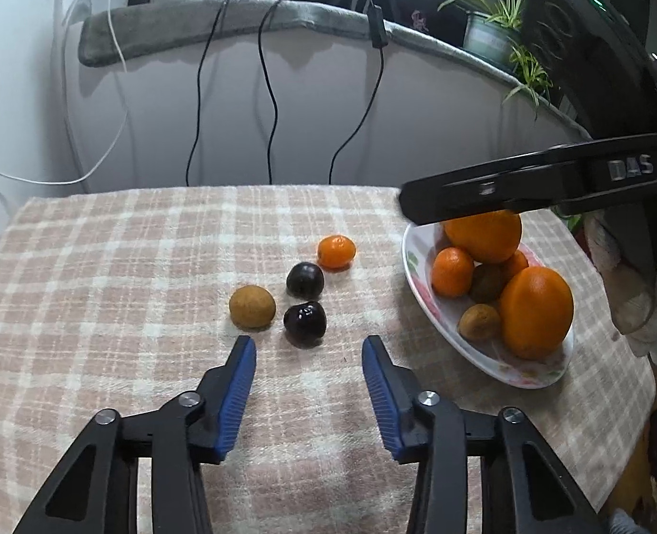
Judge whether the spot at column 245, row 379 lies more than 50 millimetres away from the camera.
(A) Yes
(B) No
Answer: A
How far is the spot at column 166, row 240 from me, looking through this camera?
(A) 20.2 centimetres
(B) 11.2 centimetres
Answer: A
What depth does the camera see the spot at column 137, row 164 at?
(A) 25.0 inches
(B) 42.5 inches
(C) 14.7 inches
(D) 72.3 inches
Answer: C
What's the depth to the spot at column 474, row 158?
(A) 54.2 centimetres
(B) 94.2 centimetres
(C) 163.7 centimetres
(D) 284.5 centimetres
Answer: A
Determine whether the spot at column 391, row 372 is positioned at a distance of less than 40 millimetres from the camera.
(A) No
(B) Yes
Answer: A
